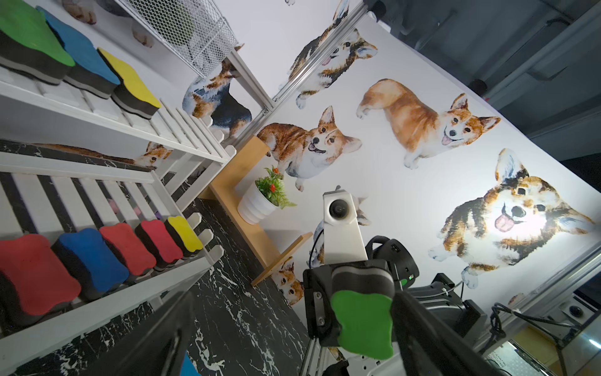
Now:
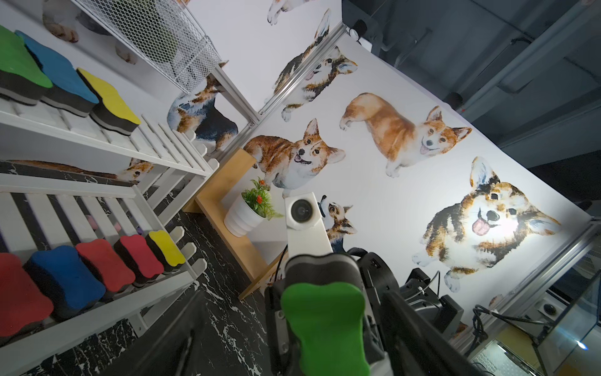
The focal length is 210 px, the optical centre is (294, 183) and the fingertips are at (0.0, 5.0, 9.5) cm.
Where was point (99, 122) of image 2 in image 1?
[120, 104]
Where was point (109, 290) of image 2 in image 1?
[132, 273]
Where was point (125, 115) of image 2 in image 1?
[146, 98]
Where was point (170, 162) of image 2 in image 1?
[189, 148]
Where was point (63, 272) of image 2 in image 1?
[88, 254]
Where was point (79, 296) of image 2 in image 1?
[104, 278]
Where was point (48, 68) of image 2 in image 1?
[70, 46]
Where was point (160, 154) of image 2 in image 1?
[179, 139]
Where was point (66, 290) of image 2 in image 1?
[92, 272]
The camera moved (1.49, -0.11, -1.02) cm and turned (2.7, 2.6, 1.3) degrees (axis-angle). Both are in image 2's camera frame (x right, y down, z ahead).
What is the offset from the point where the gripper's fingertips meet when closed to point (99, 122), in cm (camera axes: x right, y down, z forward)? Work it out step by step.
Same point in image 1: (120, 104)
Lens distortion: small
Without the rotation = (120, 104) rotated by (-2.7, -2.6, -1.3) degrees = (105, 116)
Shift in x = 105 - 99 = 6 px, too small to triangulate
Depth ≈ 20.2 cm
Right of the camera ≈ -18.8 cm
Down from the camera ≈ -5.5 cm
Offset = (right, down, depth) - fingertips = (-18.8, -5.5, 20.2) - (0.0, 5.0, 9.5) = (-18.8, -10.5, 10.7) cm
Is that point where the fingertips would close? no
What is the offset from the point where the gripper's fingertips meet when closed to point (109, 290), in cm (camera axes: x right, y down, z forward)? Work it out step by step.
Same point in image 1: (132, 273)
Lens distortion: small
Without the rotation = (132, 273) rotated by (-2.7, -2.6, -1.3) degrees = (115, 293)
Shift in x = 115 - 109 = 6 px, too small to triangulate
Depth ≈ 23.5 cm
Right of the camera ≈ -20.7 cm
Down from the camera ≈ 11.2 cm
Offset = (right, down, depth) - fingertips = (-20.7, 11.2, 23.5) - (0.0, 5.0, 9.5) = (-20.7, 6.2, 14.0) cm
Is that point where the fingertips would close? no
